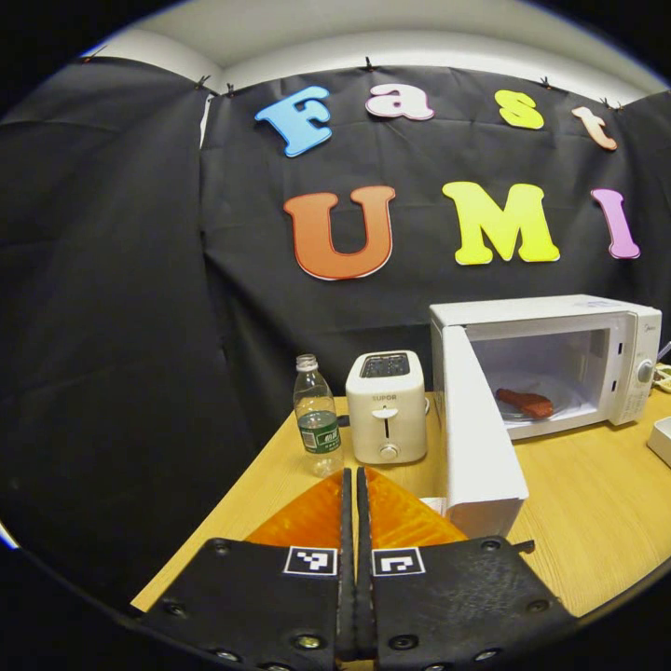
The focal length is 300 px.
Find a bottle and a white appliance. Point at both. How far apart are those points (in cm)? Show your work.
Bottle: pixel (313, 394), depth ≈ 39.9 cm
White appliance: pixel (384, 385), depth ≈ 42.3 cm
Gap in the image plane ≈ 9.9 cm
Depth gap = 42.3 − 39.9 = 2.4 cm
Distance = √(gap in the image plane² + depth gap²) = √(9.9² + 2.4²) = 10.2 cm
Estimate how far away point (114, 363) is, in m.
0.480
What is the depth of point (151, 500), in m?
0.506
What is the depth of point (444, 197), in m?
0.739
